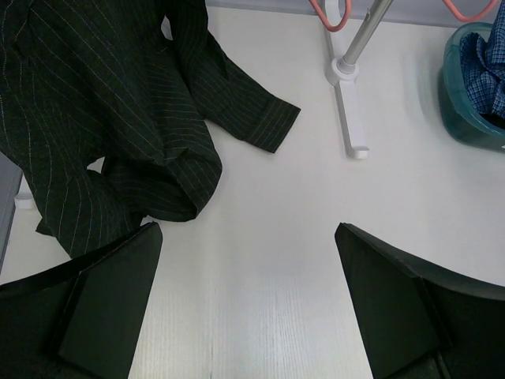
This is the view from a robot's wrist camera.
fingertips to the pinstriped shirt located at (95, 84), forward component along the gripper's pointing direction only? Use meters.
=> 0.152 meters.
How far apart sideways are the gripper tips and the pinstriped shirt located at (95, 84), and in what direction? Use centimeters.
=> 13.2 centimeters left.
